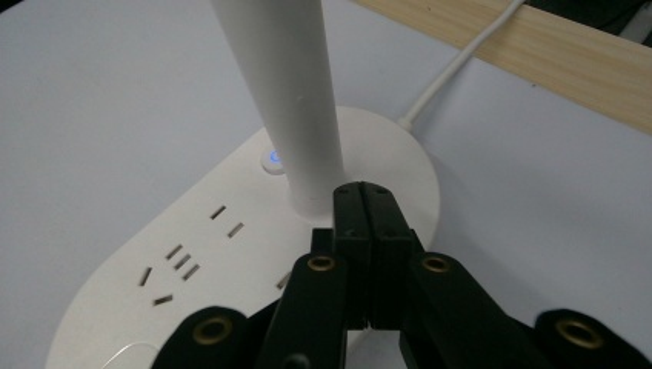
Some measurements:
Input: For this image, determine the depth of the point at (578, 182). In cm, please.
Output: 16.4
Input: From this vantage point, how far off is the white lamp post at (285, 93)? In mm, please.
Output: 82
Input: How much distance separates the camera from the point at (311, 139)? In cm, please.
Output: 9.9
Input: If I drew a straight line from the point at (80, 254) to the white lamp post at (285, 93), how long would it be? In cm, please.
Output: 16.9
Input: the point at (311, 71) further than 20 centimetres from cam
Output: no
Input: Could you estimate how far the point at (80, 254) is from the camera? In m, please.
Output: 0.180
